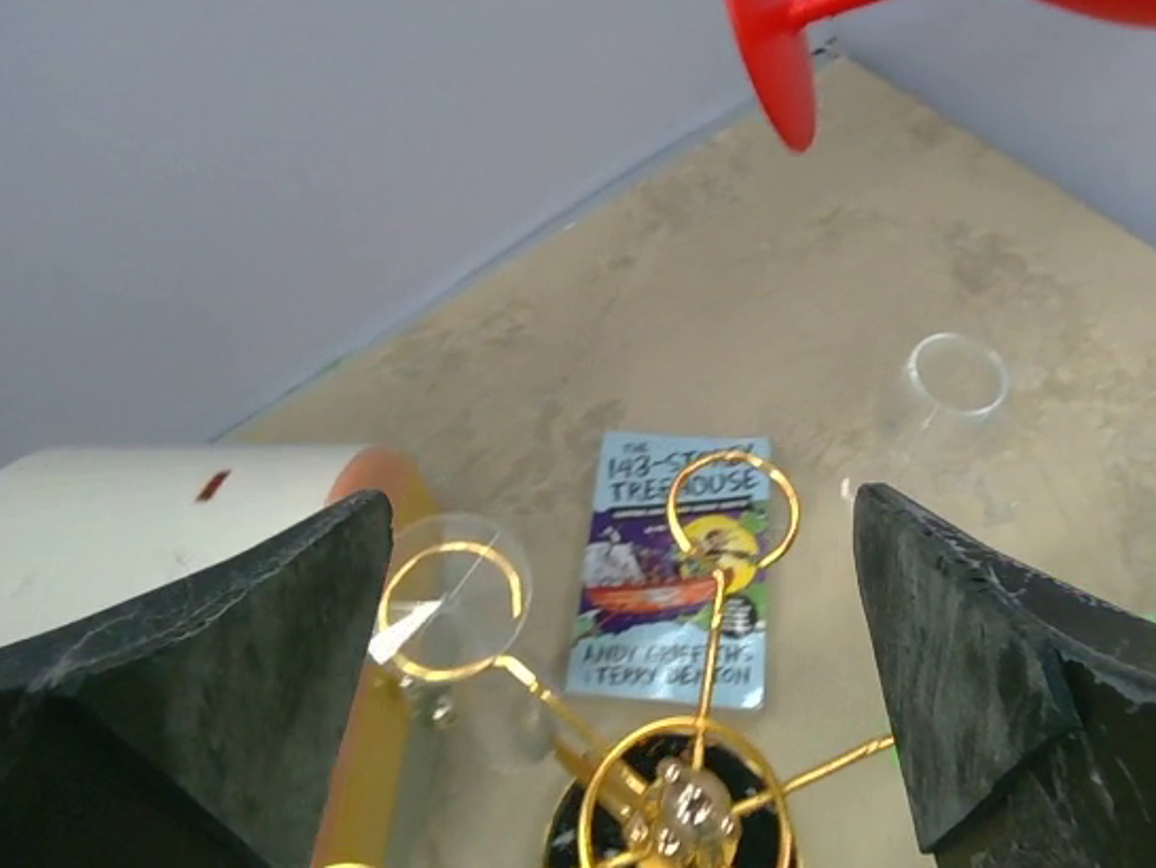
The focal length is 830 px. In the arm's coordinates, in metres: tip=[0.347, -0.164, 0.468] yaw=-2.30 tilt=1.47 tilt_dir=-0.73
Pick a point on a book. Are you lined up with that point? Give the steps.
Book: pixel (642, 625)
Going straight down, the gripper lands at: (642, 835)
Offset right in the image ≈ -0.001 m
Offset up in the image ≈ 0.125 m
Image right, in the arm's axes = (cos(yaw), sin(yaw)) = (cos(-2.30), sin(-2.30)) = (-0.666, -0.746)
Image up, in the arm's axes = (-sin(yaw), cos(yaw)) = (0.746, -0.666)
Move = offset right · image right + offset up · image up = -0.001 · (-0.666, -0.746) + 0.125 · (0.746, -0.666) = (0.094, -0.083) m
New position = tip + move = (0.347, -0.164) + (0.094, -0.083) = (0.441, -0.247) m
Length of the move = √(0.094² + (-0.083)²) = 0.125 m
Lined up (within 0.02 m)? 0.125 ≥ 0.02, so no
